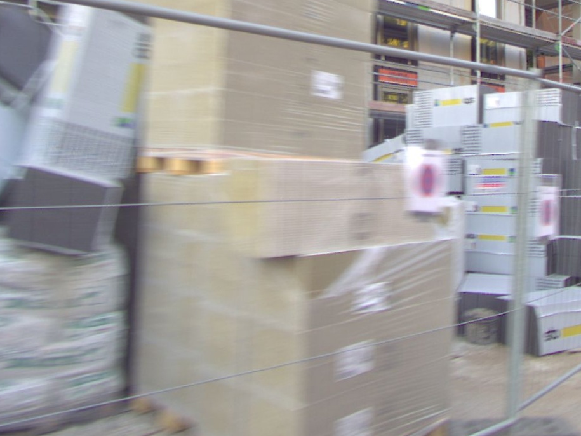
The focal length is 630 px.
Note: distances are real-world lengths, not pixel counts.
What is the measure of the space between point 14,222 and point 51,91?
36.1 inches

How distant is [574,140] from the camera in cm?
721

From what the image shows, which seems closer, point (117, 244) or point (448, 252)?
point (117, 244)

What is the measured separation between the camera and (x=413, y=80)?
12875mm

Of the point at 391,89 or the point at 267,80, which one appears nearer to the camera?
the point at 267,80

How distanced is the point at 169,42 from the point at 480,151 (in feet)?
14.1

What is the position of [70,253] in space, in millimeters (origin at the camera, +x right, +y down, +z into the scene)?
(-1255, 191, 3809)

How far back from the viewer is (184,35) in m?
3.78

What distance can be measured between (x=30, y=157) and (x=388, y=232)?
3.05 m

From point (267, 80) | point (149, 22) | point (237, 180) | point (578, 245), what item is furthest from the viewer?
point (578, 245)

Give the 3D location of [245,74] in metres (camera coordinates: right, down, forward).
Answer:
(-0.25, -0.77, 3.49)

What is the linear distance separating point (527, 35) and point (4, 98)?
12.4 meters

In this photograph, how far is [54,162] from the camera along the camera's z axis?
3779 millimetres

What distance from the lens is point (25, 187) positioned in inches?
137

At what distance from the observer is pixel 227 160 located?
11.3 feet

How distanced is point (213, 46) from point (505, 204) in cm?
438

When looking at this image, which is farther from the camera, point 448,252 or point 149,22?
point 448,252

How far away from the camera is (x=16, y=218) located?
3.55 metres

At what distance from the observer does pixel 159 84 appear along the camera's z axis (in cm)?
403

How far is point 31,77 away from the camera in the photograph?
4410mm

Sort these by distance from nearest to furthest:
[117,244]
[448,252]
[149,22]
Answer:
1. [149,22]
2. [117,244]
3. [448,252]

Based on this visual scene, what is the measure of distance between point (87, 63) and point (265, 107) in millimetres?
1111

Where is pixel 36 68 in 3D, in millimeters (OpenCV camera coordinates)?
(-1715, -981, 4412)
